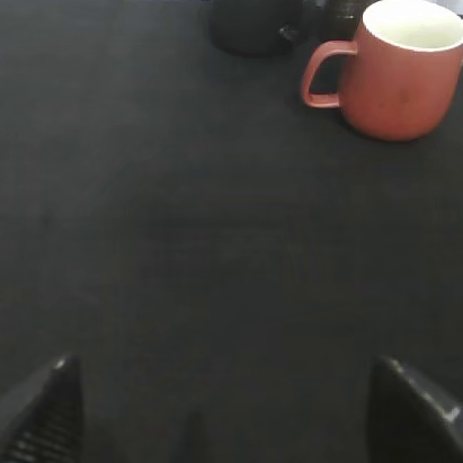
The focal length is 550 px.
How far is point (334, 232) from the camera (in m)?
0.389
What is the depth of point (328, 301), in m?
0.350
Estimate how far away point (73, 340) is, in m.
0.326
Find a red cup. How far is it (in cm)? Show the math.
Location: (402, 68)
Endpoints: (343, 40), (453, 94)
Size in the image = √((453 - 343)² + (94 - 40)²) = 123 px
Real size ≈ 9.6 cm
Depth = focal length · real size / size in the image = 550 · 9.6 / 123 = 42.9 cm
